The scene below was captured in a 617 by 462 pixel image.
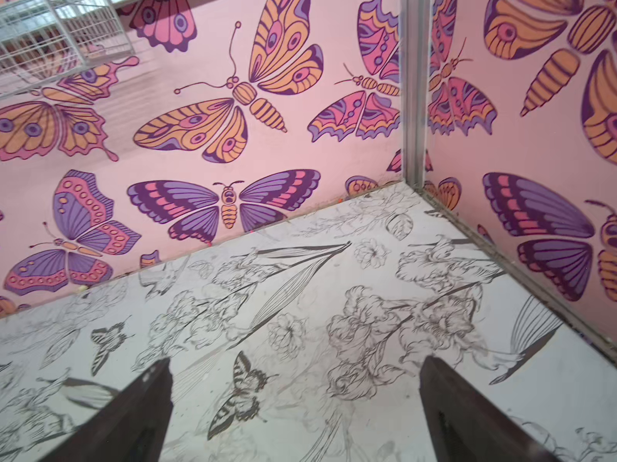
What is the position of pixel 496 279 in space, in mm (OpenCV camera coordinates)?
(236, 57, 340)

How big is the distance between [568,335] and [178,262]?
58.5cm

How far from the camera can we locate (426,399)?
0.313ft

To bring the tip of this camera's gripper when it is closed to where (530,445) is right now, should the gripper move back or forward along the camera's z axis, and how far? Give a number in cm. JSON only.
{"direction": "back", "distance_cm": 3.4}

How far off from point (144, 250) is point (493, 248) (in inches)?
26.05

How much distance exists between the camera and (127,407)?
71 mm

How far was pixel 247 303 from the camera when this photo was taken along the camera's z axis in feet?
1.32

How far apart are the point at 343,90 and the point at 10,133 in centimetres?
55.7

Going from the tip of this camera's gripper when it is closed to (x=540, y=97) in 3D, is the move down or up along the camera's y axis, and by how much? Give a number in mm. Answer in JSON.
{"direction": "up", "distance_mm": 185}

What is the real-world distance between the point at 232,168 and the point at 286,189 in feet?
0.39

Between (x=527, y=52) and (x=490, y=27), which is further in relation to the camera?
(x=490, y=27)

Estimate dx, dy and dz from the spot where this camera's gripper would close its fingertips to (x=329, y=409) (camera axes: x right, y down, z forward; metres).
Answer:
(0.026, 0.124, 0.178)

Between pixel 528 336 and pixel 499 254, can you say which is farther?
pixel 499 254

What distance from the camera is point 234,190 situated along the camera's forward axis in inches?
20.79

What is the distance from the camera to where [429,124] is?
50.4 cm

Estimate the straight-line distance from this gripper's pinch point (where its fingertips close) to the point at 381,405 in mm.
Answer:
220

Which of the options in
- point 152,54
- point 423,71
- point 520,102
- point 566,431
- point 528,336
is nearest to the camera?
point 566,431

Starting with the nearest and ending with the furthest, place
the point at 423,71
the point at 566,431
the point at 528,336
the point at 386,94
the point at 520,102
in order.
the point at 566,431, the point at 528,336, the point at 520,102, the point at 423,71, the point at 386,94

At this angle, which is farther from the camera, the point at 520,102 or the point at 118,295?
the point at 118,295

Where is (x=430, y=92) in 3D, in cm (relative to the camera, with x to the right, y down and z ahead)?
(21.4, -23.0, 46.8)

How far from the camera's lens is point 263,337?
1.160 feet

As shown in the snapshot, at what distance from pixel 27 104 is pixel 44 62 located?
2.82 inches

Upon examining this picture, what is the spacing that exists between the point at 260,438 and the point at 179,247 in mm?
411

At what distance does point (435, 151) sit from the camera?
0.51m

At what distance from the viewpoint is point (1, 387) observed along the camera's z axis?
0.39 metres

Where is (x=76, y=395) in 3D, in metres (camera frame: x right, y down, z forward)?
(-0.323, 0.213, 0.347)

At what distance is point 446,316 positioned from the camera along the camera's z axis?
32.1 centimetres
